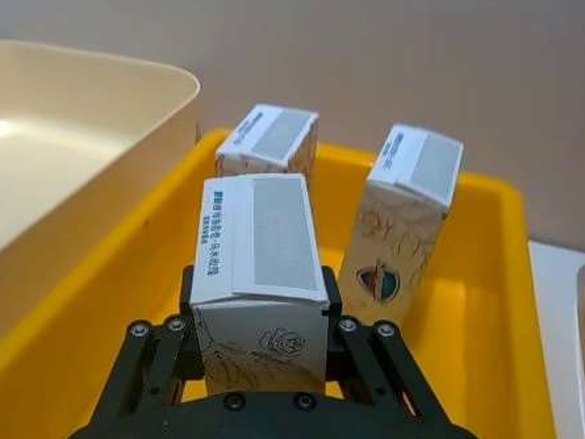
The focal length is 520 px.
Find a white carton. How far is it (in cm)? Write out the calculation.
Location: (258, 296)
Endpoints: (192, 285), (322, 281)
Apparent size = √((322 - 192)² + (285 - 281)²) = 130 px
Real size ≈ 3.6 cm
Depth = focal length × real size / apparent size = 520 × 3.6 / 130 = 14.4 cm
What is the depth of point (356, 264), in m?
0.237
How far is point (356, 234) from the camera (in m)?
0.229
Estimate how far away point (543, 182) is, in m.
0.334
